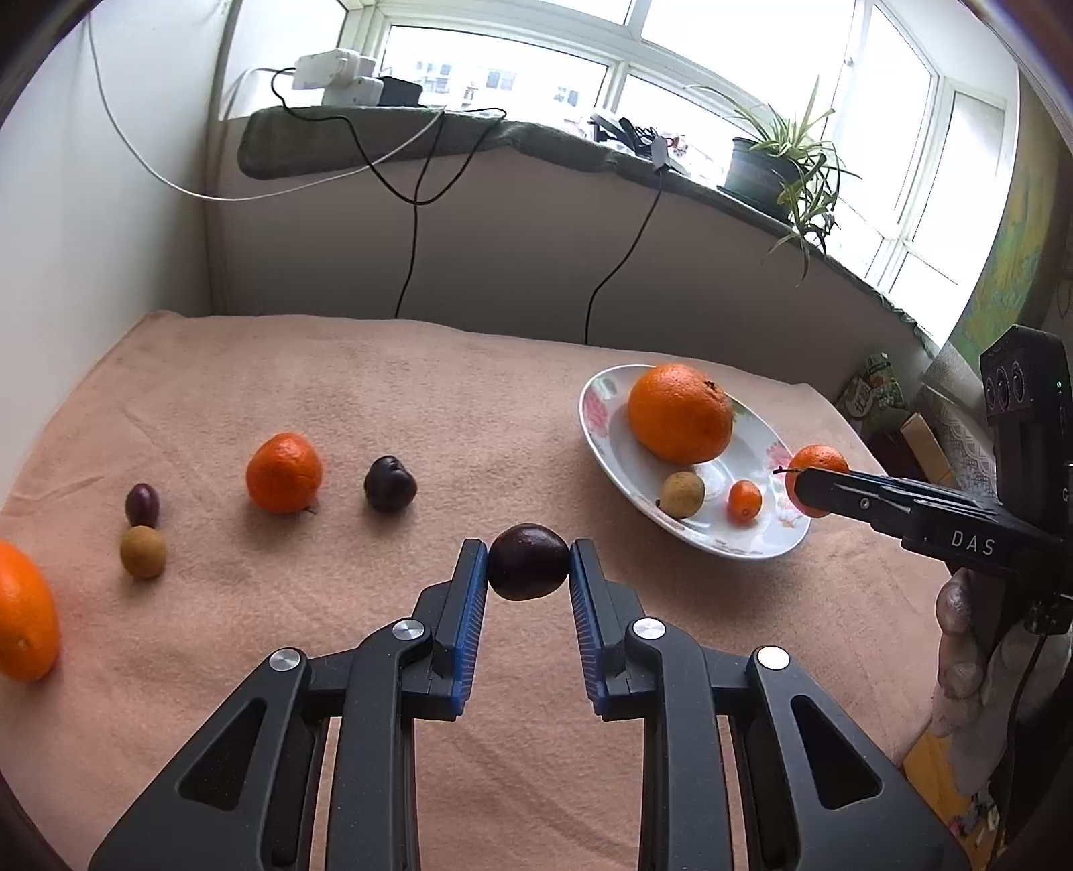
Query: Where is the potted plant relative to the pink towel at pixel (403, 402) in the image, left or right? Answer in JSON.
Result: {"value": "right"}
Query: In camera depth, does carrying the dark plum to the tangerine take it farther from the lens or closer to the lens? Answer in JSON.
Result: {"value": "farther"}
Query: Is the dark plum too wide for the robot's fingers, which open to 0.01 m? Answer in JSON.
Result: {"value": true}
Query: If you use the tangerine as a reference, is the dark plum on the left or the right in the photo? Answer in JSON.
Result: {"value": "right"}
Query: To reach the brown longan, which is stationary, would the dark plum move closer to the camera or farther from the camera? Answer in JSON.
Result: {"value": "farther"}
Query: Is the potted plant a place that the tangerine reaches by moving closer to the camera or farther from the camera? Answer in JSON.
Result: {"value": "farther"}
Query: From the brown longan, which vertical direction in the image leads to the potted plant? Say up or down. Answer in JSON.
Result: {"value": "up"}
